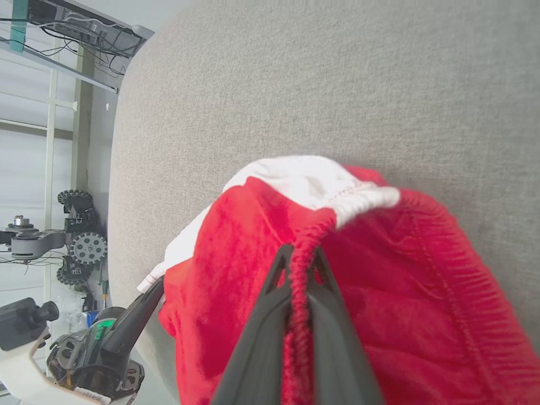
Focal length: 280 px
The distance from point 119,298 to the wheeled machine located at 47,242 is 1262 millimetres.
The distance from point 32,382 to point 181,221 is 168 millimetres.
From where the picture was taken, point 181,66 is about 320 millimetres away.
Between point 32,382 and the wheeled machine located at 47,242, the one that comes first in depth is point 32,382.
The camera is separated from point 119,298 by 419 millimetres.
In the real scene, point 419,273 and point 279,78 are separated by 154 millimetres, point to point.
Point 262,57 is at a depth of 210 millimetres.
